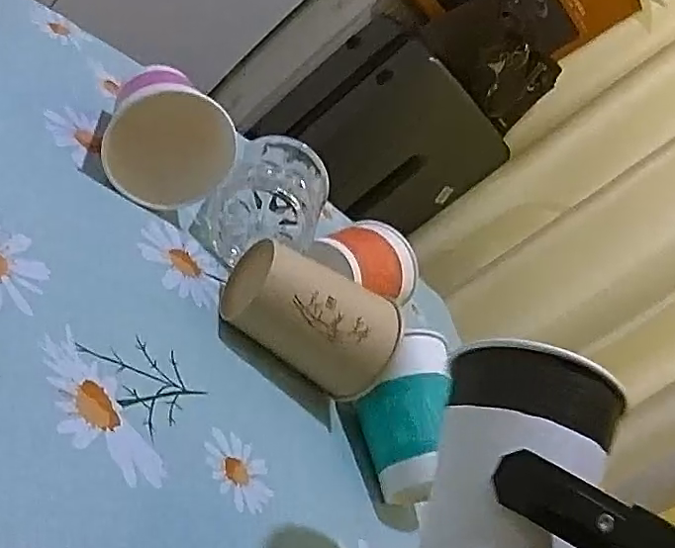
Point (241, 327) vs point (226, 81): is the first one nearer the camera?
yes

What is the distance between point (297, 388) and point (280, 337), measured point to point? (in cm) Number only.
4.5

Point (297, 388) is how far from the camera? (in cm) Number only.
35.4

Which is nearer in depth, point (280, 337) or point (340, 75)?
point (280, 337)

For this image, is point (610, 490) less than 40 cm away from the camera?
no

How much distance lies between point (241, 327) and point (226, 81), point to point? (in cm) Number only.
149.1

